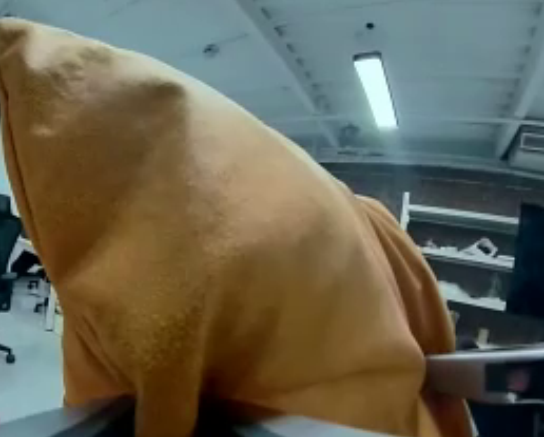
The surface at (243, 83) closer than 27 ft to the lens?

Yes

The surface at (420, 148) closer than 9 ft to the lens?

No

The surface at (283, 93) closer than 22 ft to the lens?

Yes

